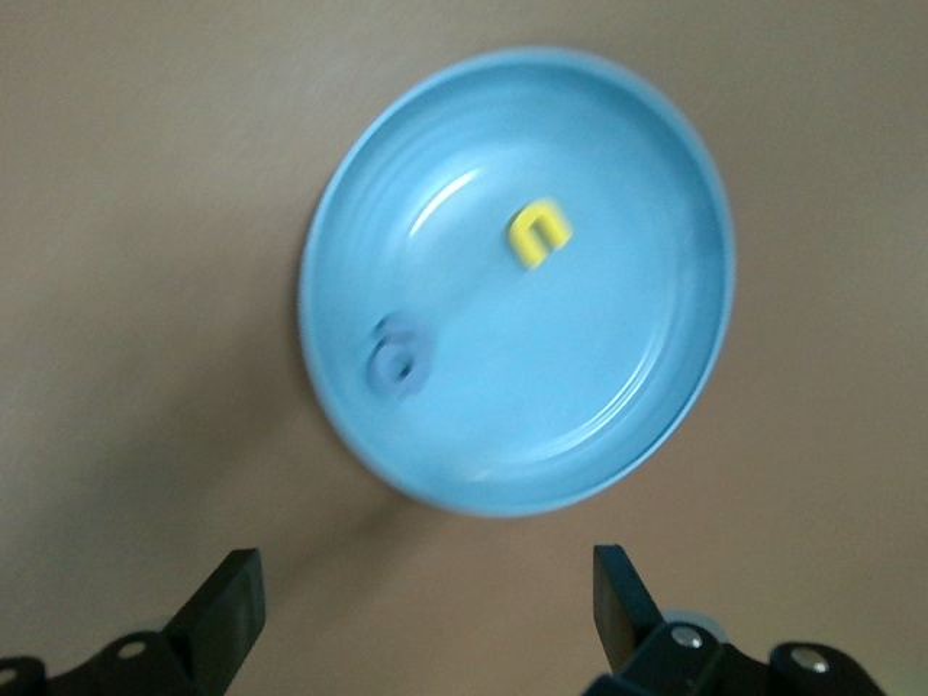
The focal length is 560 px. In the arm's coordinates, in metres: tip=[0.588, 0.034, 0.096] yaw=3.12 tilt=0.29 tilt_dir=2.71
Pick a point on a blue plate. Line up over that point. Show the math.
Blue plate: pixel (500, 384)
Spot straight below the gripper: (389, 448)
Error right in the image ≈ 0.056 m
Error up in the image ≈ 0.019 m
Image right, in the arm's axes = (cos(yaw), sin(yaw)) = (cos(3.12), sin(3.12)) = (-1.000, 0.022)
Image up, in the arm's axes = (-sin(yaw), cos(yaw)) = (-0.022, -1.000)
Move = error right × image right + error up × image up = 0.056 × (-1.000, 0.022) + 0.019 × (-0.022, -1.000) = (-0.056, -0.018) m
Goal = tip + move = (0.588, 0.034) + (-0.056, -0.018) = (0.532, 0.016) m
Length of the move = √((-0.056)² + (-0.018)²) = 0.059 m
Lined up before moving (within 0.02 m)? 0.059 ≥ 0.02, so no
